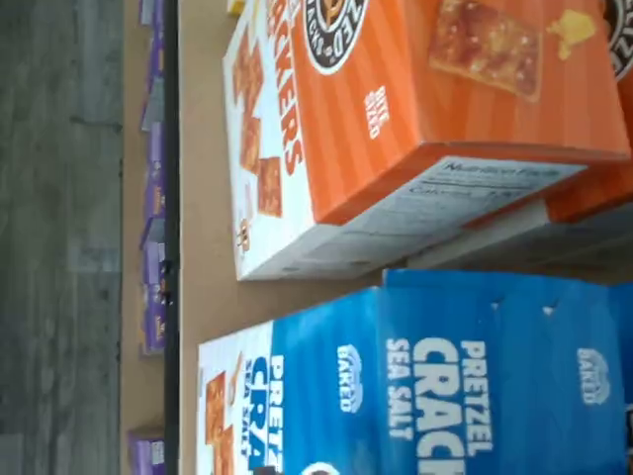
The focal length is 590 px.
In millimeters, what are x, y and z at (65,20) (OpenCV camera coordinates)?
(-476, -418, 1102)

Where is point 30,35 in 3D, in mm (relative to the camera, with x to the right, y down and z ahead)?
(-527, -381, 1072)

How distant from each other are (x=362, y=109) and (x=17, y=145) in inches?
39.52

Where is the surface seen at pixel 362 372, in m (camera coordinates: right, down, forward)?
(0.009, 0.028, 0.136)

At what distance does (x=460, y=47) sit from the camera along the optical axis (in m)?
0.158

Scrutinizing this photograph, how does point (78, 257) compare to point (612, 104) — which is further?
point (78, 257)

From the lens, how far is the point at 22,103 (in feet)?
3.406

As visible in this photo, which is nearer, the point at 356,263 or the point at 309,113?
the point at 309,113

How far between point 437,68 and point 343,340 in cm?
7.4

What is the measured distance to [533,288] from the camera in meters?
0.144

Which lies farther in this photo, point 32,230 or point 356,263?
point 32,230

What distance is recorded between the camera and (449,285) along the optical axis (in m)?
0.136

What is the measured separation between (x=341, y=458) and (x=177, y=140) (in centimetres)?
27.6

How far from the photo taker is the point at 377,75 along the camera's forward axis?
0.170 metres

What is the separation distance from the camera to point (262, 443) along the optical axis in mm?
202

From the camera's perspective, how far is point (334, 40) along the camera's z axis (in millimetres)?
196

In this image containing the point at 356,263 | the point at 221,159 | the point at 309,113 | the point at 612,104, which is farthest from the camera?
the point at 221,159

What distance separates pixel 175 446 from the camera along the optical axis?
0.341 m

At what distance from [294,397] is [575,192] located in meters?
0.144

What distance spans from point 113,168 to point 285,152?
901mm

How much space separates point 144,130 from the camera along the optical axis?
1.006 metres

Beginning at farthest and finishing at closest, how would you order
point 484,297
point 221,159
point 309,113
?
point 221,159
point 309,113
point 484,297

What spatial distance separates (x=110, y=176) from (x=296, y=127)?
2.988ft
